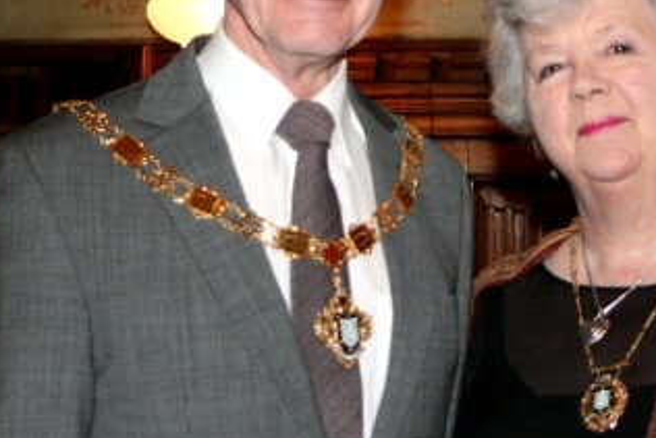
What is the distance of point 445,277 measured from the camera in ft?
6.03

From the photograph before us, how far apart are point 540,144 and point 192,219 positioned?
581 millimetres

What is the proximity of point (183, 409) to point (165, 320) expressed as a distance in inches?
3.8

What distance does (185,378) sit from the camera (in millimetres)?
1558

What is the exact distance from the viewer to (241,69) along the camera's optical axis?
1.71 m

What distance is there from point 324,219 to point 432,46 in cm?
197

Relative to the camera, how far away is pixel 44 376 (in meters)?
1.50

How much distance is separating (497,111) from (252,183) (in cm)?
52

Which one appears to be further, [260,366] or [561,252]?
[561,252]

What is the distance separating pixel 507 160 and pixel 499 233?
18cm

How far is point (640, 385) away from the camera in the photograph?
1.81 m

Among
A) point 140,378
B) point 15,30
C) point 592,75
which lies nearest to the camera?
point 140,378

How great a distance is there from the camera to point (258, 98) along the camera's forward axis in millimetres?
1706

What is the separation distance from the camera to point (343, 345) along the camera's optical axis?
163 centimetres

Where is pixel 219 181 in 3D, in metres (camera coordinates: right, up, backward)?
(-0.12, 0.04, -1.66)

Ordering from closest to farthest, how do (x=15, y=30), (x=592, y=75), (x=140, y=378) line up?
(x=140, y=378), (x=592, y=75), (x=15, y=30)

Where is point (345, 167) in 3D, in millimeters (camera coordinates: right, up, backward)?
(22, 65, -1806)

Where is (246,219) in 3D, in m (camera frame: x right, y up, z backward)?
(-0.09, 0.00, -1.65)

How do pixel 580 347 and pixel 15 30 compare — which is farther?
pixel 15 30

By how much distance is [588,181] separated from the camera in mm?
1891

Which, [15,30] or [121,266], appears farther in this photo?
[15,30]

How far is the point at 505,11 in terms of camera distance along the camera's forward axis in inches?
78.0

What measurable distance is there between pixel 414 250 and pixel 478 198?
1.59 metres
